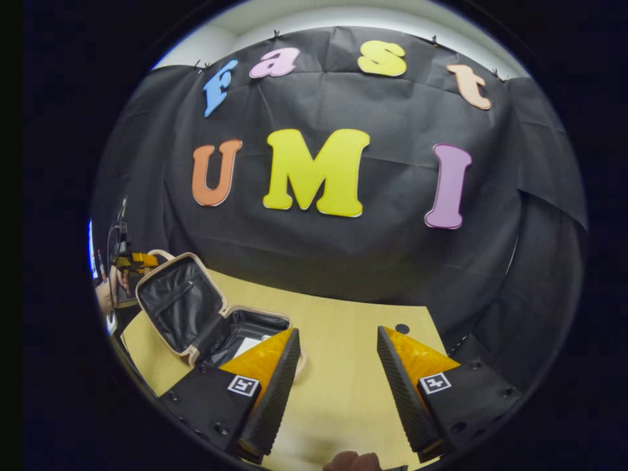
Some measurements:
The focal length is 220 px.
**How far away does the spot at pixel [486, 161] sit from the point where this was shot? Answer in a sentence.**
The spot at pixel [486, 161] has a depth from the camera of 56.2 cm.

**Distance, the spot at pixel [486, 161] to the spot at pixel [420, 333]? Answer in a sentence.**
The vector from the spot at pixel [486, 161] to the spot at pixel [420, 333] has a length of 77.4 cm.

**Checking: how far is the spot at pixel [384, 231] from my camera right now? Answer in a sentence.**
From the viewpoint of this photo, the spot at pixel [384, 231] is 71.5 cm away.

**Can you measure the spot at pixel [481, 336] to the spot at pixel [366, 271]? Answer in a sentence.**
The distance from the spot at pixel [481, 336] to the spot at pixel [366, 271] is 79.1 cm.

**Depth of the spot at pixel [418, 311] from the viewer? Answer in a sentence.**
The z-distance from the camera to the spot at pixel [418, 311] is 77.4 cm.

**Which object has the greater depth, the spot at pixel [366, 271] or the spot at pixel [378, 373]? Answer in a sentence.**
Measured from the camera, the farther of the spot at pixel [366, 271] and the spot at pixel [378, 373] is the spot at pixel [366, 271].

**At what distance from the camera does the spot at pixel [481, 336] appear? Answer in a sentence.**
Measured from the camera, the spot at pixel [481, 336] is 73.5 cm away.

